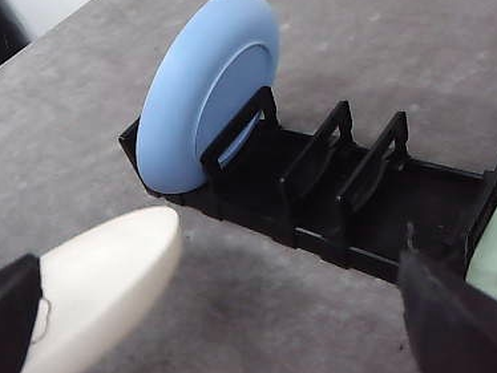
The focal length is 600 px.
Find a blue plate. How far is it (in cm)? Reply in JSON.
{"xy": [217, 63], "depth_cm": 47.1}
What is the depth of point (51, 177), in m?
0.70
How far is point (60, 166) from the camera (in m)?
0.71
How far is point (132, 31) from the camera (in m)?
0.91
